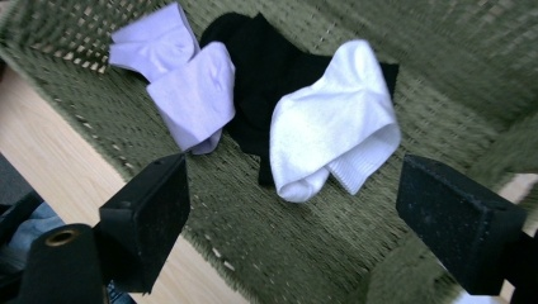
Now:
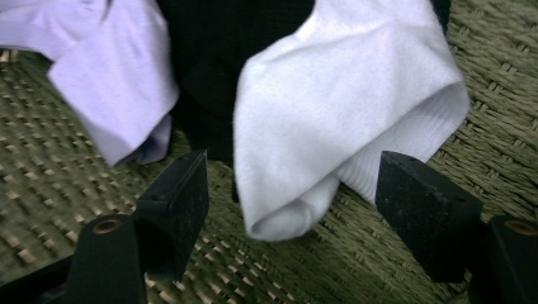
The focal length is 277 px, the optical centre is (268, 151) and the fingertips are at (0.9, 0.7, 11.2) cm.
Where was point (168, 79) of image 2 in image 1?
[232, 101]
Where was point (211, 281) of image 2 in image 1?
[237, 235]
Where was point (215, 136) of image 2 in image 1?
[254, 140]
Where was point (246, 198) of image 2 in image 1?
[277, 174]
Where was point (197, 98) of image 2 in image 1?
[247, 115]
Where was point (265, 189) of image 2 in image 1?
[288, 170]
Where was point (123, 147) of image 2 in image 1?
[193, 139]
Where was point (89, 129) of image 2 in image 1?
[171, 125]
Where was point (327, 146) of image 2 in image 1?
[325, 149]
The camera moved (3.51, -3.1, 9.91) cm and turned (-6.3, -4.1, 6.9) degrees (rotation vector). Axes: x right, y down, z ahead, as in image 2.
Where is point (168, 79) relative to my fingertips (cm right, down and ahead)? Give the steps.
In image 1: (232, 101)
Lens distortion: small
With the camera's turn undone = (232, 101) rotated by (6.3, 4.1, -6.9) degrees = (244, 73)
Disparity in x = 244 − 168 = 76 px
Pixels from centre = 244 − 268 = -24 px
Depth = (focal length × move right − pixels from centre × move ahead) / disparity = (277 × 3.51 − (-24) × 9.91) / 76 = (972.27 − (-237.84)) / 76 = 1210.11 / 76 = 15.9 cm
Right of the camera = (x − centre x) × depth / focal length = (168 − 268) × 15.9 / 277 = -5.7 cm
Down from the camera = (y − centre y) × depth / focal length = (79 − 151) × 15.9 / 277 = -4.1 cm
From the fingertips = (right, down, depth) − fingertips = (-5.7, -4.1, 15.9) − (0.9, 0.7, 11.2) = (-6.6, -4.8, 4.7) cm
Would the fingertips close on that exact spot? no
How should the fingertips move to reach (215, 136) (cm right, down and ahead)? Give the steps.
In image 1: (254, 140)
Lens distortion: small
With the camera's turn undone = (254, 140) rotated by (6.3, 4.1, -6.9) degrees = (271, 110)
Disparity in x = 271 − 215 = 56 px
Pixels from centre = 271 − 268 = 3 px
Depth = (focal length × move right − pixels from centre × move ahead) / disparity = (277 × 3.51 − 3 × 9.91) / 56 = (972.27 − 29.73) / 56 = 942.54 / 56 = 16.8 cm
Right of the camera = (x − centre x) × depth / focal length = (215 − 268) × 16.8 / 277 = -3.2 cm
Down from the camera = (y − centre y) × depth / focal length = (136 − 151) × 16.8 / 277 = -0.9 cm
From the fingertips = (right, down, depth) − fingertips = (-3.2, -0.9, 16.8) − (0.9, 0.7, 11.2) = (-4.1, -1.6, 5.6) cm
Would the fingertips close on that exact spot? no
